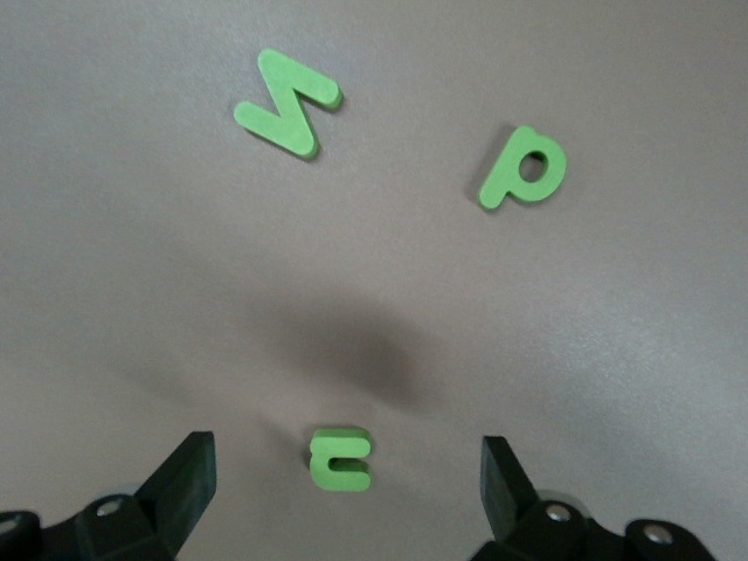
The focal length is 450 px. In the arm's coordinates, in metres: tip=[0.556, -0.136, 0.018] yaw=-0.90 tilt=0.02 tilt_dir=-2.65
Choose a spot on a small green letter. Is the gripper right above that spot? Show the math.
Small green letter: pixel (340, 459)
Going straight down, the gripper lands at: (352, 435)
Error right in the picture ≈ -0.006 m
Error up in the picture ≈ -0.014 m
Picture right, in the arm's axes = (cos(yaw), sin(yaw)) = (cos(-0.90), sin(-0.90)) = (0.622, -0.783)
Picture up, in the arm's axes = (-sin(yaw), cos(yaw)) = (0.783, 0.622)
Move = error right × picture right + error up × picture up = -0.006 × (0.622, -0.783) + (-0.014) × (0.783, 0.622) = (-0.015, -0.004) m
Target = tip + move = (0.556, -0.136) + (-0.015, -0.004) = (0.541, -0.140) m
Length of the move = √((-0.015)² + (-0.004)²) = 0.016 m
Lined up (within 0.02 m)? 0.016 < 0.02, so yes
